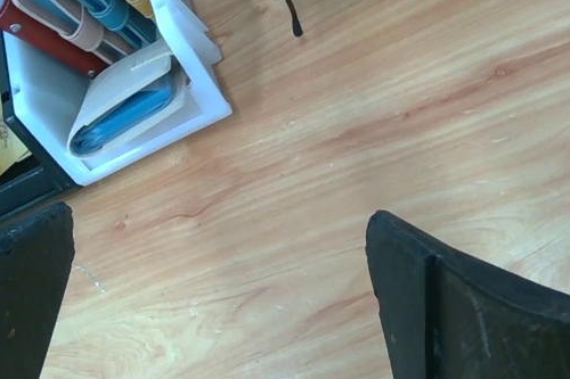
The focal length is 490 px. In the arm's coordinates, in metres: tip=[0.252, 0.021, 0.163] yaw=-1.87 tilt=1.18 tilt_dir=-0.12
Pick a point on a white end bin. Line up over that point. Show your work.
White end bin: at (197, 114)
Where the gripper would land: (336, 250)
Error right in the image ≈ -0.074 m
Error up in the image ≈ 0.084 m
Image right, in the arm's axes = (cos(yaw), sin(yaw)) = (cos(-1.87), sin(-1.87)) = (-0.295, -0.956)
Image up, in the arm's axes = (-sin(yaw), cos(yaw)) = (0.956, -0.295)
Move = error right · image right + error up · image up = -0.074 · (-0.295, -0.956) + 0.084 · (0.956, -0.295) = (0.102, 0.046) m
Target = tip + move = (0.252, 0.021) + (0.102, 0.046) = (0.354, 0.067) m
Distance to move = √(0.102² + 0.046²) = 0.112 m
Lined up already (within 0.02 m)? 0.112 ≥ 0.02, so no
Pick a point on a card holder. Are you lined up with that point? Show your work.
Card holder: at (116, 81)
Where the gripper would land: (336, 250)
Error right in the image ≈ -0.126 m
Error up in the image ≈ 0.109 m
Image right, in the arm's axes = (cos(yaw), sin(yaw)) = (cos(-1.87), sin(-1.87)) = (-0.295, -0.956)
Image up, in the arm's axes = (-sin(yaw), cos(yaw)) = (0.956, -0.295)
Move = error right · image right + error up · image up = -0.126 · (-0.295, -0.956) + 0.109 · (0.956, -0.295) = (0.141, 0.088) m
Target = tip + move = (0.252, 0.021) + (0.141, 0.088) = (0.393, 0.109) m
Distance to move = √(0.141² + 0.088²) = 0.166 m
Lined up (within 0.02 m)? 0.166 ≥ 0.02, so no
